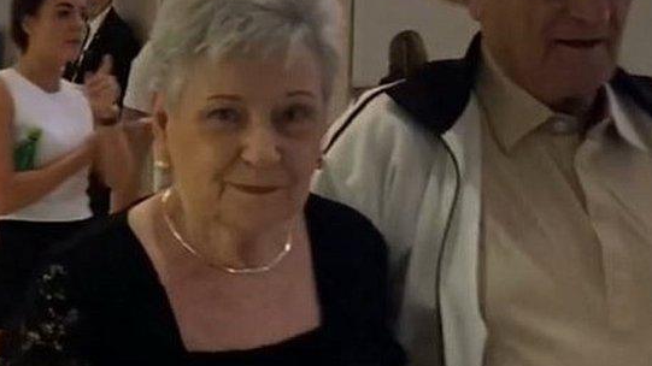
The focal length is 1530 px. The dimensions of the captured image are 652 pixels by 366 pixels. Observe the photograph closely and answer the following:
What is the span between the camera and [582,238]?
6.18ft

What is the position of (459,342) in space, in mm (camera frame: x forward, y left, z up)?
(1794, -157, -188)

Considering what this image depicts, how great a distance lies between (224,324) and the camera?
170cm

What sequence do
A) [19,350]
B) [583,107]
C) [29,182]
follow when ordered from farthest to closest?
1. [29,182]
2. [583,107]
3. [19,350]

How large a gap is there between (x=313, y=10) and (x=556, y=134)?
0.39 metres

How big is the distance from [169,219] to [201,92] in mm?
163

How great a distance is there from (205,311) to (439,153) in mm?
369

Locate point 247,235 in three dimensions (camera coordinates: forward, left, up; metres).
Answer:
(1.70, 0.09, -0.06)

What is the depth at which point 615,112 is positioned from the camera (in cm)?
194

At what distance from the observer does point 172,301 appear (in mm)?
1678

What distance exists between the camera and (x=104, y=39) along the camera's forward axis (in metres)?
4.97

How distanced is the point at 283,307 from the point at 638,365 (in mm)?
450

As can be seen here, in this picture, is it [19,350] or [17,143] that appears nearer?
[19,350]

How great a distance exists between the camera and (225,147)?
1658 mm

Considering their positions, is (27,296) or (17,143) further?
(17,143)

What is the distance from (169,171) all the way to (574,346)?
527 millimetres

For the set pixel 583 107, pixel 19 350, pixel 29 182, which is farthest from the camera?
pixel 29 182

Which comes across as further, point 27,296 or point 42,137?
point 42,137

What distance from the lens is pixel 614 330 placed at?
185 centimetres

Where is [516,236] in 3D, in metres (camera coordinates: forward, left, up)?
(1.87, -0.23, -0.07)

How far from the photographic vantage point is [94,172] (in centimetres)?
429

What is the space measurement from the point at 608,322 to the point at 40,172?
2.34 m

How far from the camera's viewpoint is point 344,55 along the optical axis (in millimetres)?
1851
